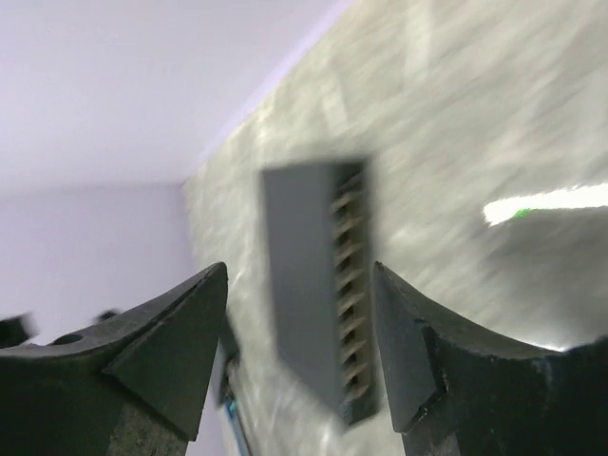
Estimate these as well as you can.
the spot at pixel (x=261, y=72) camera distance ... 28 centimetres
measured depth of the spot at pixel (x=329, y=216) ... 21 centimetres
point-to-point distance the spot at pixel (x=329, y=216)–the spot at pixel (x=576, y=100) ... 12 centimetres
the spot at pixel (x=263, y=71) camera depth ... 28 centimetres
